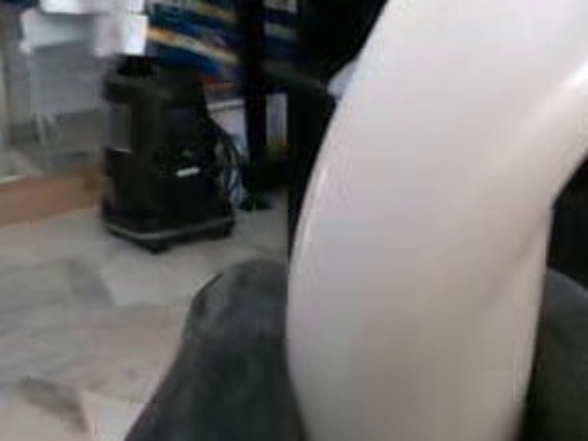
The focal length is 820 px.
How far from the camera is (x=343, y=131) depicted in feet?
0.210

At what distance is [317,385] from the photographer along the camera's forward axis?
6.4cm

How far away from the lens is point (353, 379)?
0.202 feet

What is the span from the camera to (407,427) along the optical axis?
6.2 cm

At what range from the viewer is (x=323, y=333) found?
0.204 feet

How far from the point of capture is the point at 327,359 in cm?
6.2

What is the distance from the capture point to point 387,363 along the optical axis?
60 millimetres
